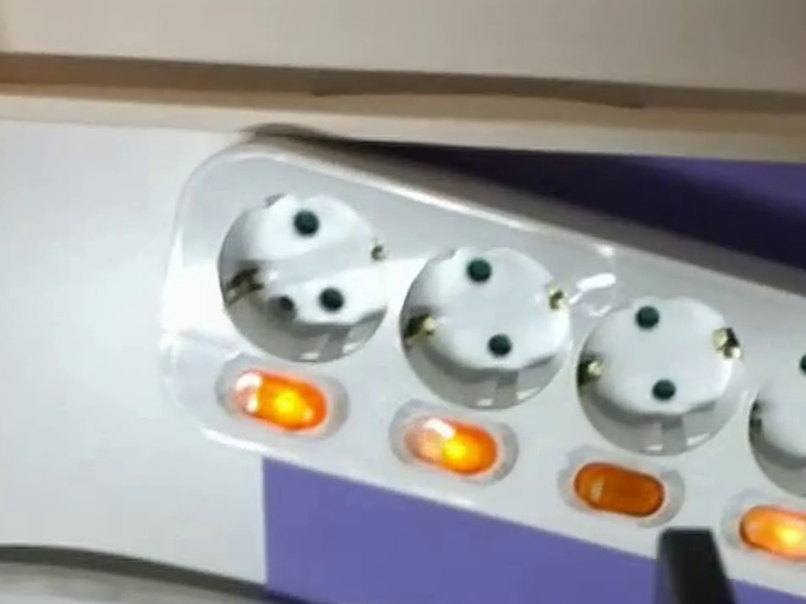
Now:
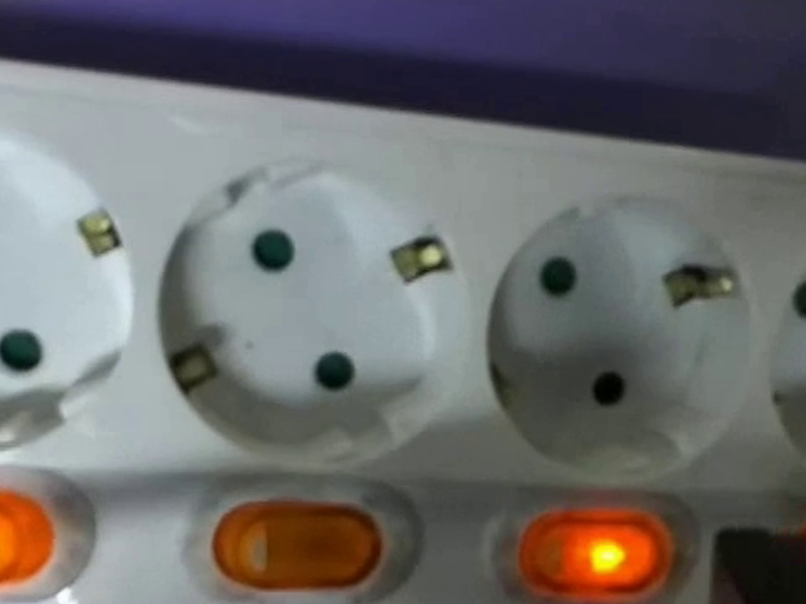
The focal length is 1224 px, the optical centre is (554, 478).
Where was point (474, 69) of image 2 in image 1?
[798, 211]
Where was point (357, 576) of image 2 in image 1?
[646, 513]
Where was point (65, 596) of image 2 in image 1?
[494, 486]
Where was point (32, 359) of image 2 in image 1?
[504, 351]
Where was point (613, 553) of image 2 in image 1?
[794, 535]
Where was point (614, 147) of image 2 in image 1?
out of view
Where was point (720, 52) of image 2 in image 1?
out of view
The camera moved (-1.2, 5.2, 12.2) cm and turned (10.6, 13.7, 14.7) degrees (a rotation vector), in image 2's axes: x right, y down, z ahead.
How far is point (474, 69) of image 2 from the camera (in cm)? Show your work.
In image 1: (798, 211)
Lens distortion: small
Without the rotation = (798, 211) rotated by (-10.6, -13.7, -14.7) degrees = (458, 428)
Disparity in y = 428 - 69 = 359 px
Pixels from centre = 428 - 478 = -50 px
Depth = (focal length * move down - pixels from centre * move ahead) / disparity = (1224 * 5.2 - (-50) * 12.2) / 359 = (6364.8 - (-610)) / 359 = 6974.8 / 359 = 19.4 cm
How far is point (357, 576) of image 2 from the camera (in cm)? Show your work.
In image 1: (646, 513)
Lens distortion: small
Without the rotation = (646, 513) rotated by (-10.6, -13.7, -14.7) degrees = (389, 756)
Disparity in y = 756 - 576 = 180 px
Pixels from centre = 756 - 478 = 278 px
Depth = (focal length * move down - pixels from centre * move ahead) / disparity = (1224 * 5.2 - 278 * 12.2) / 180 = (6364.8 - 3391.6) / 180 = 2973.2 / 180 = 16.5 cm
